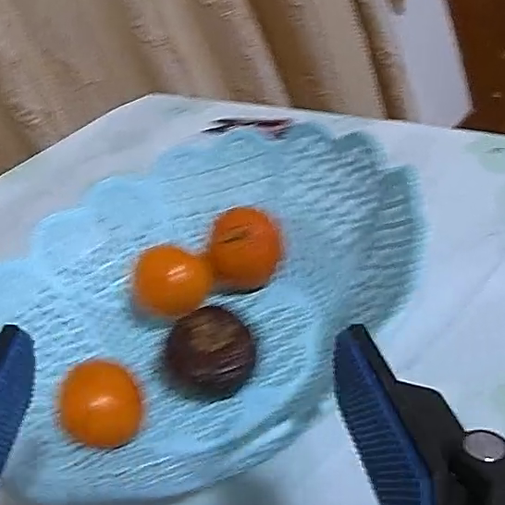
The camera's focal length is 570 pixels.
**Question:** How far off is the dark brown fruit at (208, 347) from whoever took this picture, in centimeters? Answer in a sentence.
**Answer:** The distance between the lens and the dark brown fruit at (208, 347) is 21.5 centimeters.

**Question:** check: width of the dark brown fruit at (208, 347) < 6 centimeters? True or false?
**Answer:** True

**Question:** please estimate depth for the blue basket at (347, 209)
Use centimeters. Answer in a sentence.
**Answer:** The blue basket at (347, 209) lies at roughly 24.7 centimeters from the camera.

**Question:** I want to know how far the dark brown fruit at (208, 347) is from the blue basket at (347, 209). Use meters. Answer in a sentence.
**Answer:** The 3D distance between the dark brown fruit at (208, 347) and the blue basket at (347, 209) comes to 0.089 meters.

